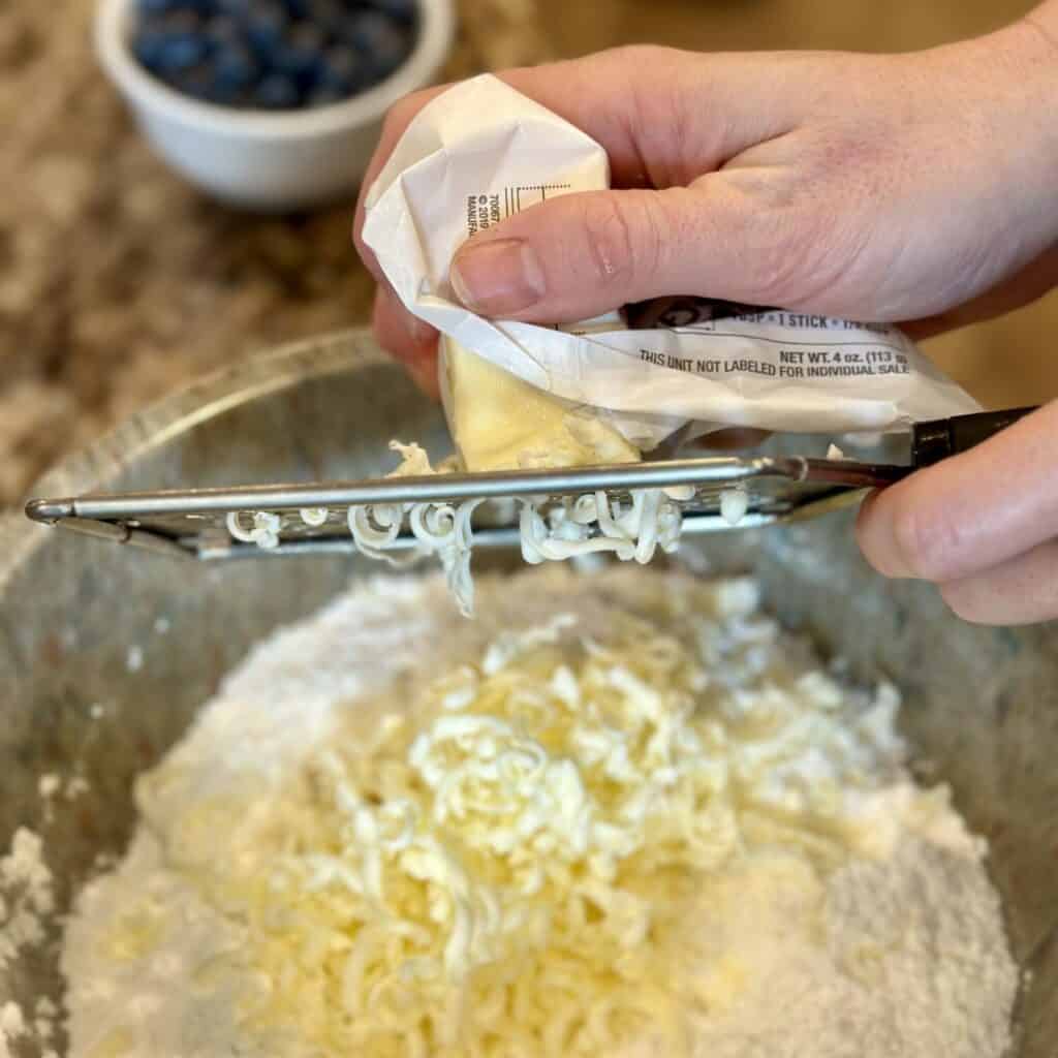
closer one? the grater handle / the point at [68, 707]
the grater handle

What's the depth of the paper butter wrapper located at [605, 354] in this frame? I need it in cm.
roughly 33 centimetres

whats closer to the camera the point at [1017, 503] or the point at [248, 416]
the point at [1017, 503]

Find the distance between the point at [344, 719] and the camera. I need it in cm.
roughly 43 centimetres

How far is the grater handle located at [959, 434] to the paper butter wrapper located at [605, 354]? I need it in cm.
roughly 7 centimetres

